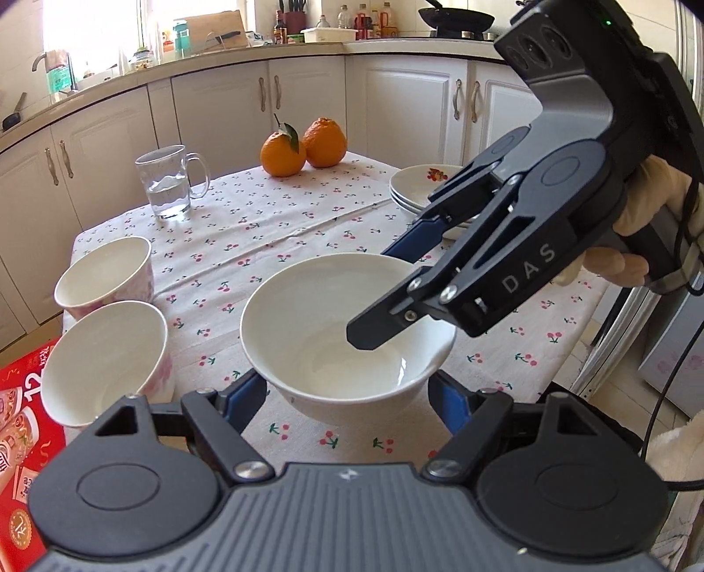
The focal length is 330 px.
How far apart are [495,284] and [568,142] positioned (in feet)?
0.233

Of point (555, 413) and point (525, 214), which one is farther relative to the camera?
point (525, 214)

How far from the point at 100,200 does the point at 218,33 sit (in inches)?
38.16

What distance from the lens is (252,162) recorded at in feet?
3.938

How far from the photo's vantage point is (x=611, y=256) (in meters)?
0.123

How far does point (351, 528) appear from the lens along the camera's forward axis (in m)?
0.043

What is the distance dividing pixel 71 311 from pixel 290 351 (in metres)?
0.197

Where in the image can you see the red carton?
(22,396)

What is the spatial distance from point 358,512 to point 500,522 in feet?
0.081

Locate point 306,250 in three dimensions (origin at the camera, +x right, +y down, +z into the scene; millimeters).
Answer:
(-44, -48, 343)

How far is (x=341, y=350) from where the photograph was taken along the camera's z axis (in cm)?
18.0

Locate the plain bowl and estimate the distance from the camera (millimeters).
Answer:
(308, 308), 188 millimeters

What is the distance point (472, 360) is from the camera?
225 millimetres

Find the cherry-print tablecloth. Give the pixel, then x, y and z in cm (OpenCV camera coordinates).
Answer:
[264,229], at (-10.1, -8.0, 38.2)

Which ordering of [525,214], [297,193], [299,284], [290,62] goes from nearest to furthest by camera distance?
[525,214], [299,284], [297,193], [290,62]

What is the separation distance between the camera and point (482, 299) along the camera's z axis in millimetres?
95

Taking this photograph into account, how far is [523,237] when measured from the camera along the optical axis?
86 mm

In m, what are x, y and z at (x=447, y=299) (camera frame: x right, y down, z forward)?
(0.031, 0.001, 0.099)

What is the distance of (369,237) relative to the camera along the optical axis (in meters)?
0.363

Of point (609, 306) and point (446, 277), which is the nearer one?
point (446, 277)
